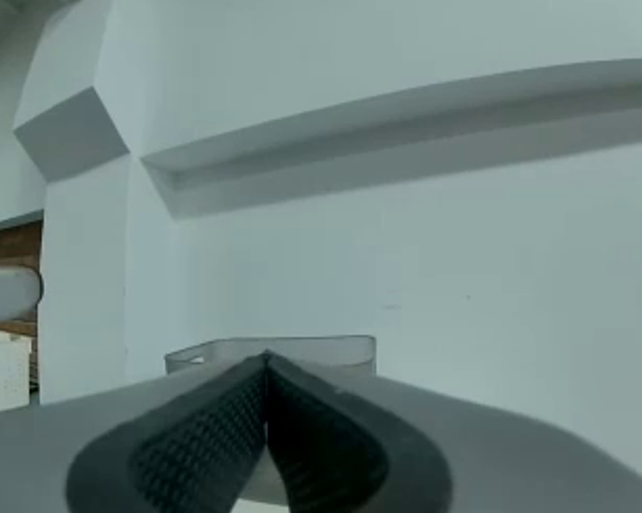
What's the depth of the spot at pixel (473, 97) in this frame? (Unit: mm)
651 mm.
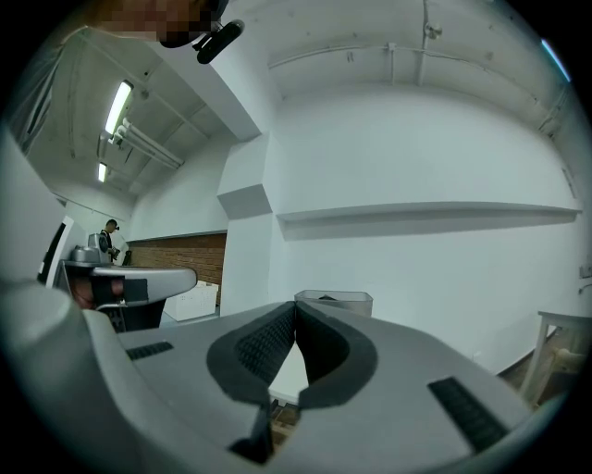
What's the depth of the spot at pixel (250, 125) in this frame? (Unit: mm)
863 mm.
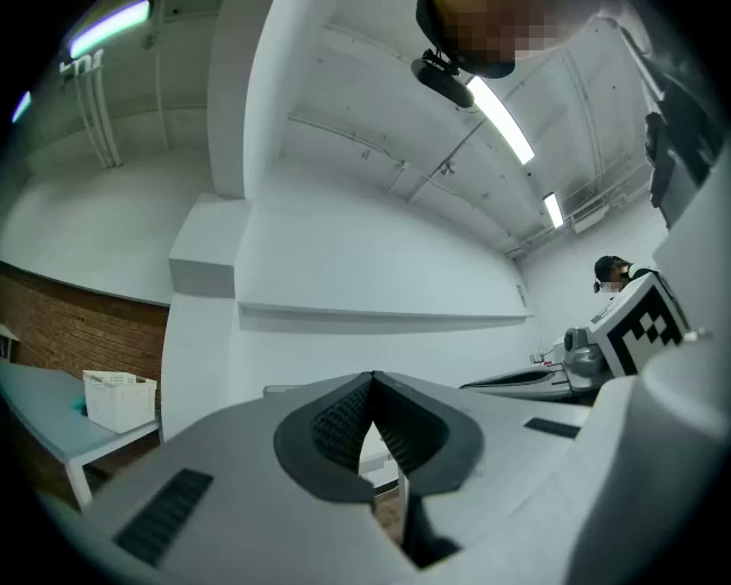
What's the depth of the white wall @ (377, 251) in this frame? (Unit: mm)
1517 mm.
